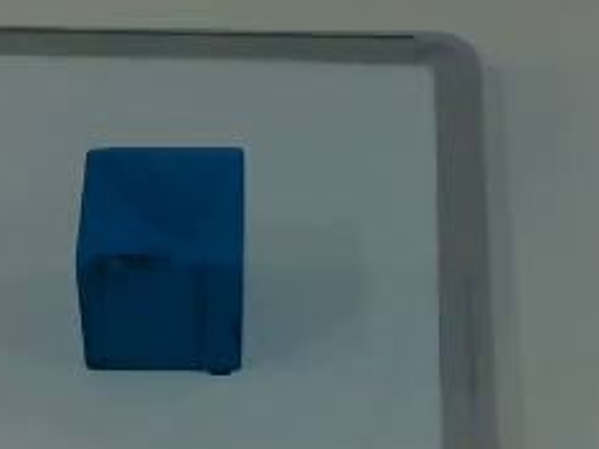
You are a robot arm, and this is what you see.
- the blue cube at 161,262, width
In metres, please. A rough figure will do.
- 0.05 m
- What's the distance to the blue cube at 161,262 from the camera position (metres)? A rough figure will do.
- 0.45 m
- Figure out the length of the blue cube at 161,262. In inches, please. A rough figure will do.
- 3 in
